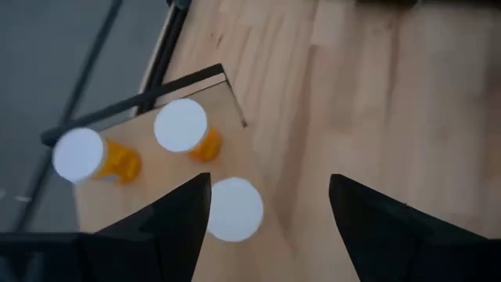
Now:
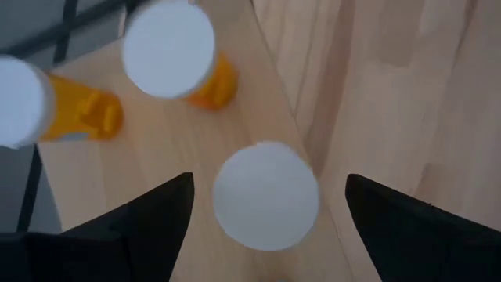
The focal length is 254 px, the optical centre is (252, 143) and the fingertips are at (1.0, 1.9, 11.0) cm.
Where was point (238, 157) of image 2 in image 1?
[218, 186]
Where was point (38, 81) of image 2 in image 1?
[100, 142]
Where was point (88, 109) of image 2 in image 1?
[119, 161]
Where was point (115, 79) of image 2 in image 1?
[140, 141]
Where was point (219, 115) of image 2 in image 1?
[208, 166]
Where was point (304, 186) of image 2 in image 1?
[253, 201]
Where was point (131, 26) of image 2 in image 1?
[162, 108]
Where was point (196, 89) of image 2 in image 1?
[196, 148]
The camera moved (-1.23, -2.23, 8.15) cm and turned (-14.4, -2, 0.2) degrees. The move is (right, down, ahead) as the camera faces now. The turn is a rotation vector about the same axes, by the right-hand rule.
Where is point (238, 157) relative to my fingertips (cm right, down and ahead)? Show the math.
Match in image 1: (218, 186)
Lens distortion: small
Without the rotation = (218, 186) rotated by (14.4, 2, -0.2) degrees = (227, 122)
Parallax in y = 122 - 157 = -35 px
Pixels from centre = 122 - 143 = -21 px
Depth = (focal length * move down - pixels from centre * move ahead) / parallax = (254 * (-2.23) - (-21) * 8.15) / (-35) = (-566.42 - (-171.15)) / (-35) = -395.27 / (-35) = 11.3 cm
Right of the camera = (x - centre x) * depth / focal length = (238 - 252) * 11.3 / 254 = -0.6 cm
Down from the camera = (y - centre y) * depth / focal length = (157 - 143) * 11.3 / 254 = 0.6 cm
From the fingertips = (right, down, depth) - fingertips = (-0.6, 0.6, 11.3) - (1.0, 1.9, 11.0) = (-1.6, -1.3, 0.3) cm
Would the fingertips close on that exact spot? maybe
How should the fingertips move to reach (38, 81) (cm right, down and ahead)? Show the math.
Match in image 1: (100, 142)
Lens distortion: small
Without the rotation = (100, 142) rotated by (14.4, 2, -0.2) degrees = (107, 78)
Parallax in x = 107 - 38 = 69 px
Pixels from centre = 107 - 252 = -145 px
Depth = (focal length * move right - pixels from centre * move ahead) / parallax = (254 * (-1.23) - (-145) * 8.15) / 69 = (-312.42 - (-1181.75)) / 69 = 869.33 / 69 = 12.6 cm
Right of the camera = (x - centre x) * depth / focal length = (38 - 252) * 12.6 / 254 = -10.6 cm
Down from the camera = (y - centre y) * depth / focal length = (81 - 143) * 12.6 / 254 = -3.1 cm
From the fingertips = (right, down, depth) - fingertips = (-10.6, -3.1, 12.6) - (1.0, 1.9, 11.0) = (-11.6, -5.0, 1.6) cm
Would the fingertips close on that exact spot? no
